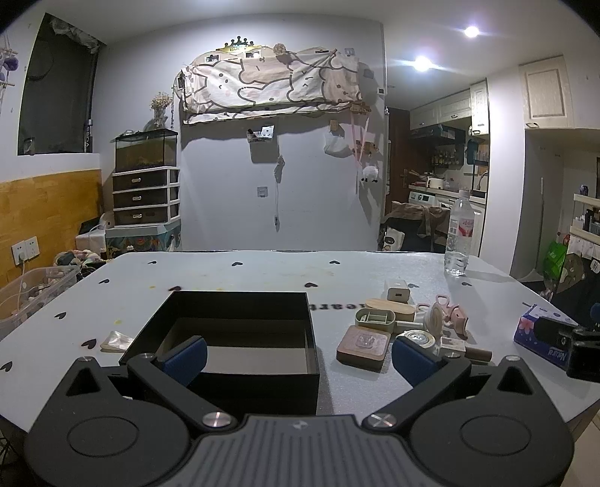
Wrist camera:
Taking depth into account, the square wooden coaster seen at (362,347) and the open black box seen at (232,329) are 185mm apart.
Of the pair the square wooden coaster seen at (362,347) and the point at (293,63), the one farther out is the point at (293,63).
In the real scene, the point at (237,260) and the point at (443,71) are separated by 2308mm, point to point.
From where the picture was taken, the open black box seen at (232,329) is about 394mm away.
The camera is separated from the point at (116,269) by 664mm.
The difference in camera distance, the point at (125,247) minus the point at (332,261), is 441mm.
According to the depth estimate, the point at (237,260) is 750mm from the camera.
